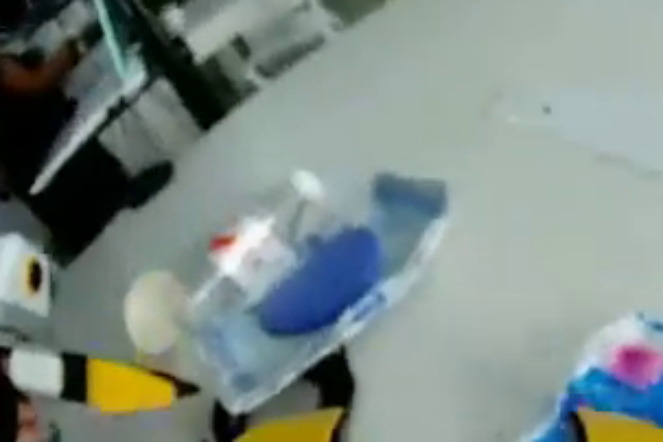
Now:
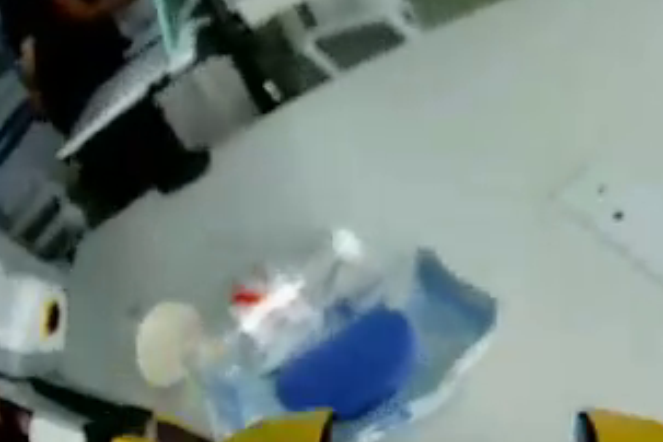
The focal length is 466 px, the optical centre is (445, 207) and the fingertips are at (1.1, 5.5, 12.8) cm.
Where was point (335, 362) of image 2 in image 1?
[311, 280]
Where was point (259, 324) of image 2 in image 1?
[237, 267]
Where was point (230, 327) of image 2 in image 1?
[211, 273]
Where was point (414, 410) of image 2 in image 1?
[388, 293]
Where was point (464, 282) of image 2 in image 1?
[418, 181]
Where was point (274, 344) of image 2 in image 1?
[253, 284]
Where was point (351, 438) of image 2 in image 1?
[332, 336]
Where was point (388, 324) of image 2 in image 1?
[354, 241]
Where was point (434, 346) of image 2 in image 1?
[397, 243]
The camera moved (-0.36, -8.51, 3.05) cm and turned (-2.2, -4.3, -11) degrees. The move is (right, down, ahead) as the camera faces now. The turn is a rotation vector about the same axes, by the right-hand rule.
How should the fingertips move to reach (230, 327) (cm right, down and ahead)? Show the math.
Match in image 1: (211, 273)
Lens distortion: too large to triangulate
Depth ≈ 31.3 cm
Right of the camera ≈ -16.0 cm
Down from the camera ≈ 9.0 cm
From the fingertips = (right, down, depth) - fingertips = (-16.0, 9.0, 31.3) - (1.1, 5.5, 12.8) = (-17.1, 3.5, 18.5) cm
Is that point where the fingertips would close? no
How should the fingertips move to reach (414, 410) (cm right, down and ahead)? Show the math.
Match in image 1: (388, 293)
Lens distortion: too large to triangulate
Depth ≈ 26.0 cm
Right of the camera ≈ -1.8 cm
Down from the camera ≈ 12.2 cm
From the fingertips = (right, down, depth) - fingertips = (-1.8, 12.2, 26.0) - (1.1, 5.5, 12.8) = (-2.9, 6.7, 13.2) cm
Is that point where the fingertips would close? no
